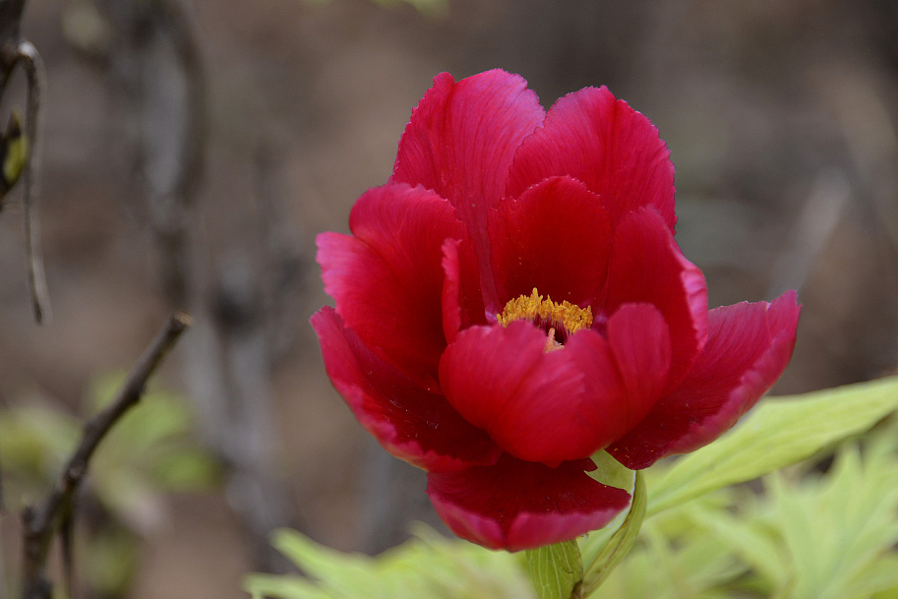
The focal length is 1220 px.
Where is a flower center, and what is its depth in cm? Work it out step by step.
Location: (547, 317)
Edges: (504, 308), (588, 325)
Size in the image = √((588 − 504)² + (325 − 308)²) = 86 px
Real size ≈ 2.3 cm
Distance from the camera = focal length × real size / size in the image = 1220 × 2.3 / 86 = 32.6 cm
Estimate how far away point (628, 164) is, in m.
0.314
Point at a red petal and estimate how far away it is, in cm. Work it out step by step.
Location: (467, 146)
Edges: (484, 72), (484, 296)
Size in the image = 296 − 72 = 224 px
Real size ≈ 5.9 cm
Distance from the camera = focal length × real size / size in the image = 1220 × 5.9 / 224 = 32.1 cm
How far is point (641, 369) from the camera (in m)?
0.280
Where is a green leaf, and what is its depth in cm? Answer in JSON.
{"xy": [781, 437], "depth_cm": 35.8}
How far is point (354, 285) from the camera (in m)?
0.300
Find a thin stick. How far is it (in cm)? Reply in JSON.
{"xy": [63, 497], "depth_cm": 36.5}
